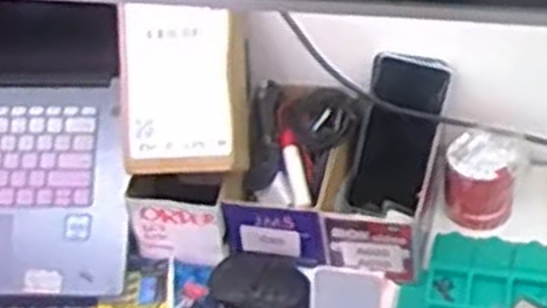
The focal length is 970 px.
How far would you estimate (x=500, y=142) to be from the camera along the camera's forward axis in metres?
0.987

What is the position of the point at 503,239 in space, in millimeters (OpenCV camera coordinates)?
(242, 89, 1004)

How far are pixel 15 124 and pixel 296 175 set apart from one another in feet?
0.984

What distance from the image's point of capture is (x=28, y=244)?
1.018 metres

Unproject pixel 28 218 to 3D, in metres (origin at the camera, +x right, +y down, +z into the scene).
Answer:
(-0.252, 0.067, 1.026)

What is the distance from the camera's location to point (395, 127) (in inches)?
39.12

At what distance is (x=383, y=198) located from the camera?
1015 millimetres

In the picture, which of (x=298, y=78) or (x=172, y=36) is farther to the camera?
(x=298, y=78)

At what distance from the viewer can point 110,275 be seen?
100.0 cm

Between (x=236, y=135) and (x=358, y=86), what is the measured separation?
0.145 metres

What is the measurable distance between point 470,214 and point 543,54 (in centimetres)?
18.4

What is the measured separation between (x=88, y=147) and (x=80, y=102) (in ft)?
0.161

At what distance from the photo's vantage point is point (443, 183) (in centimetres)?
102.0

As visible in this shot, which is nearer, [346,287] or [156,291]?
[346,287]

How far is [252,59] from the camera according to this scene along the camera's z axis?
1.030 meters

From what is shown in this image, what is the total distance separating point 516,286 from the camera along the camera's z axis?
3.103 ft

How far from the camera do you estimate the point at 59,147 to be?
104.3 cm

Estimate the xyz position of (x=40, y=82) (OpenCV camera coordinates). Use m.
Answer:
(-0.244, -0.075, 1.055)

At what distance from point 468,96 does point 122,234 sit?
39.0 cm

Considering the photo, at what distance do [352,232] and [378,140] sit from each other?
0.110 meters

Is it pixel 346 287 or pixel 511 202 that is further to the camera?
pixel 511 202
